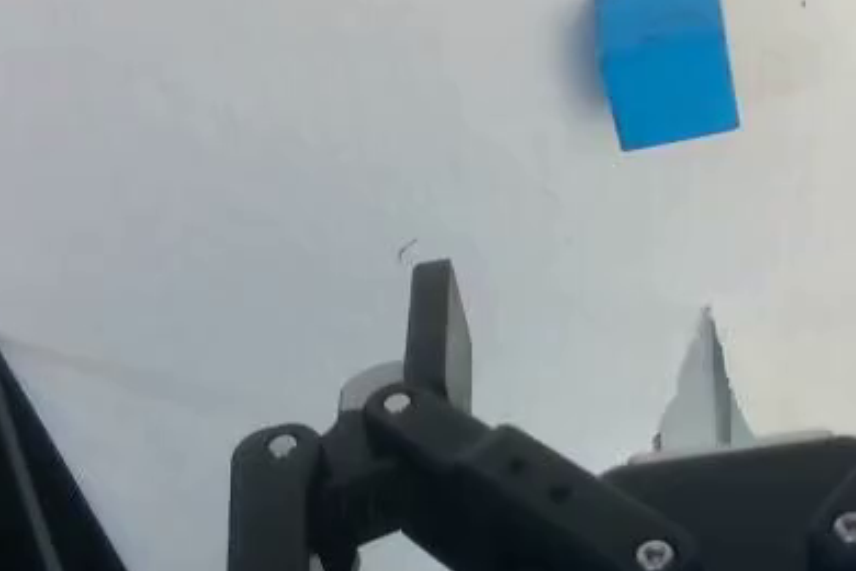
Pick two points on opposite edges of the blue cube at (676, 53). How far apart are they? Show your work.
Real size ≈ 4.8 cm
Edges: (602, 69), (725, 44)
Apparent size = sqrt((725 - 602)^2 + (69 - 44)^2) = 126 px
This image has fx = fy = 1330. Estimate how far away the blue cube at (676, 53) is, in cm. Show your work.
Depth = focal length * real size / apparent size = 1330 * 4.8 / 126 = 50.7 cm
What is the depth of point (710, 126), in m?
0.546
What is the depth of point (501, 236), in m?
0.650
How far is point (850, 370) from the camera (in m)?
0.713
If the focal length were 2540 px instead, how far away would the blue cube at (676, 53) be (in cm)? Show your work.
Depth = focal length * real size / apparent size = 2540 * 4.8 / 126 = 96.8 cm
